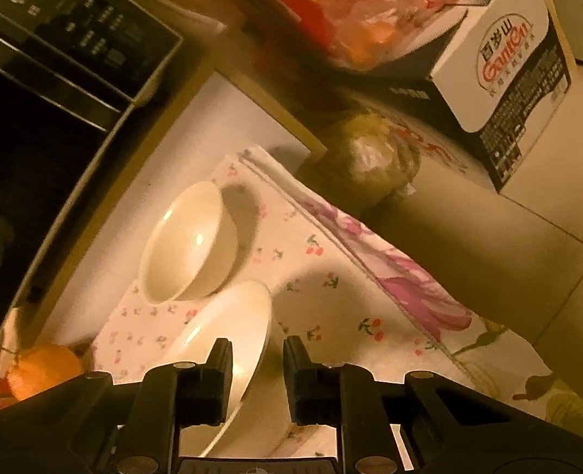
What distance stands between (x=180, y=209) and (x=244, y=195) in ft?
0.20

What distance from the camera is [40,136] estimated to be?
30.7cm

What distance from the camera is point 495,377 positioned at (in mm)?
161

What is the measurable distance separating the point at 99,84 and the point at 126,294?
0.25 meters

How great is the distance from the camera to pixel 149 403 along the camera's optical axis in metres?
0.07

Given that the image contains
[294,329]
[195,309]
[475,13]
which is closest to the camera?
[294,329]

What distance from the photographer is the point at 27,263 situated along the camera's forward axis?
35.6 cm

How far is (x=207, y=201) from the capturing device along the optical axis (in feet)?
1.14

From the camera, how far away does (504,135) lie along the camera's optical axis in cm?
47.7

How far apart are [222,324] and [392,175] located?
1.610 ft

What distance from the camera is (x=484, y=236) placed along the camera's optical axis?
1.722 feet

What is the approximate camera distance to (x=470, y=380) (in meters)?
0.17

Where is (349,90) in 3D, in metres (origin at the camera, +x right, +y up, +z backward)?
(0.091, 0.225, -0.598)

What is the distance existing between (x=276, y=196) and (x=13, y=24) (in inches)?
11.01

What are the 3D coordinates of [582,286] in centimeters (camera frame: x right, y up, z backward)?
(35.2, -5.5, -39.5)

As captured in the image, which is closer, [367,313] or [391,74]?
[367,313]

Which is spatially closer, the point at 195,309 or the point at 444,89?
the point at 195,309

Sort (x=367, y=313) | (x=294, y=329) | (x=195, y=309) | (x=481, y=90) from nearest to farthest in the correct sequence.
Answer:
(x=367, y=313), (x=294, y=329), (x=195, y=309), (x=481, y=90)

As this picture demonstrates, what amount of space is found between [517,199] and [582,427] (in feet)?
1.46

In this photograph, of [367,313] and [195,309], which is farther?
[195,309]

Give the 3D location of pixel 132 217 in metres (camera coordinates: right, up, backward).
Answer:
(-0.180, 0.023, -0.438)

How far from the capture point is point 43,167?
32.2 centimetres

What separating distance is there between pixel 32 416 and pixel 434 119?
1.644ft
